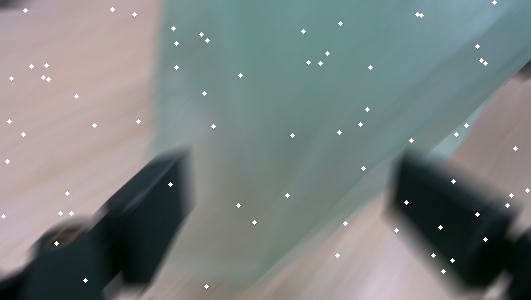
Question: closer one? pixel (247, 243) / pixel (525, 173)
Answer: Pixel (247, 243)

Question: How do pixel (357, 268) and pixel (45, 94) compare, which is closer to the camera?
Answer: Pixel (357, 268)

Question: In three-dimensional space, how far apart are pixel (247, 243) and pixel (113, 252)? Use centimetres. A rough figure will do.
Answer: 10 cm

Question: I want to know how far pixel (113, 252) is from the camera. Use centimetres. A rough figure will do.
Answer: 6 cm

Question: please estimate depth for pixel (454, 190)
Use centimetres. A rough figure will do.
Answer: 7 cm

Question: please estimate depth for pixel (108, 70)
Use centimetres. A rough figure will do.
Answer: 27 cm

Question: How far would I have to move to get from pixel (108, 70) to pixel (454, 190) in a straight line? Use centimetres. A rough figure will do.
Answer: 30 cm

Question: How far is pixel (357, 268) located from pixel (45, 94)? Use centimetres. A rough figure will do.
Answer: 28 cm

